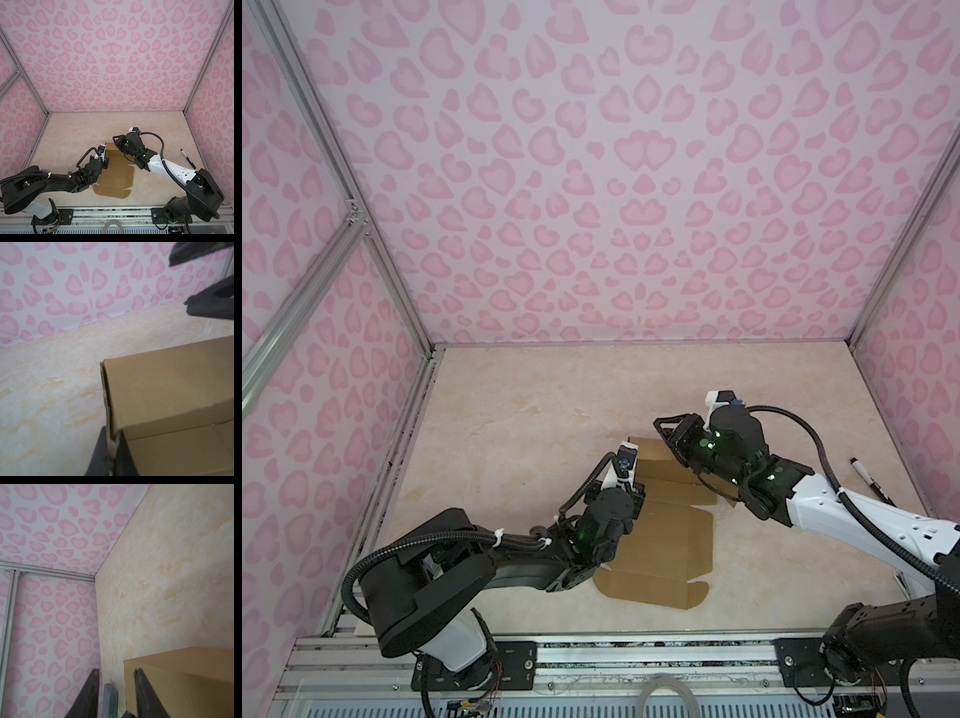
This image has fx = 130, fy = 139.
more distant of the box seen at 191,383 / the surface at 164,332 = surface at 164,332
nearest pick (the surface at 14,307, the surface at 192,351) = surface at 192,351
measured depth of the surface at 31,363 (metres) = 0.36
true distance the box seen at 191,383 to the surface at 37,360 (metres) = 0.40
